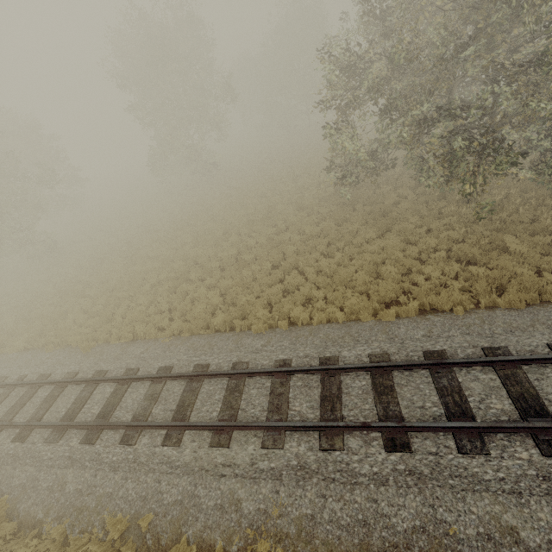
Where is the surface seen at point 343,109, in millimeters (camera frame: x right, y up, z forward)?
(3120, 7651, 12719)

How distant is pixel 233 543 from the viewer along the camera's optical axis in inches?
219

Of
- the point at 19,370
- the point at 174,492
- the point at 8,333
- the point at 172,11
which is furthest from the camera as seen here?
the point at 172,11

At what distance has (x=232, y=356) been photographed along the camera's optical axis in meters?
9.18

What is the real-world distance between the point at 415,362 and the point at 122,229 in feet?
86.6

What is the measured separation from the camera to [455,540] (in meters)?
4.73

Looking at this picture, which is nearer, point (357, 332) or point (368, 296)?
point (357, 332)

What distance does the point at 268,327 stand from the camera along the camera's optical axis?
35.0 feet

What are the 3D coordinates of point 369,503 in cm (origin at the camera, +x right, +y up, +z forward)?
(183, -444, 539)

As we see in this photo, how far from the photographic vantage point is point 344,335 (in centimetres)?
880

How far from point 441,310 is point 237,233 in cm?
1287

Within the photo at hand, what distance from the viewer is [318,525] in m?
5.34

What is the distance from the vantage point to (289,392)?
24.7ft

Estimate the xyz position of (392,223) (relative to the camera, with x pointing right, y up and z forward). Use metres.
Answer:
(5.83, 2.62, 13.88)

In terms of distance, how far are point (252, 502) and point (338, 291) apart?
6850 millimetres

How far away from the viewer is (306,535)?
529 centimetres

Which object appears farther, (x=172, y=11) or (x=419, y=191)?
(x=172, y=11)

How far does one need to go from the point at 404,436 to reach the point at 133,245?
21667mm

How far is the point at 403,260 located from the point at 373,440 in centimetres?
718

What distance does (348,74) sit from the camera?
12469 mm

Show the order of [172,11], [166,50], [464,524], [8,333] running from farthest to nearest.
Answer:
[172,11], [166,50], [8,333], [464,524]

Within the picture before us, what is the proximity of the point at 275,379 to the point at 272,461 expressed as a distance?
2.04 m

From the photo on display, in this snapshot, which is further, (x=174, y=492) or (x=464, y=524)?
(x=174, y=492)
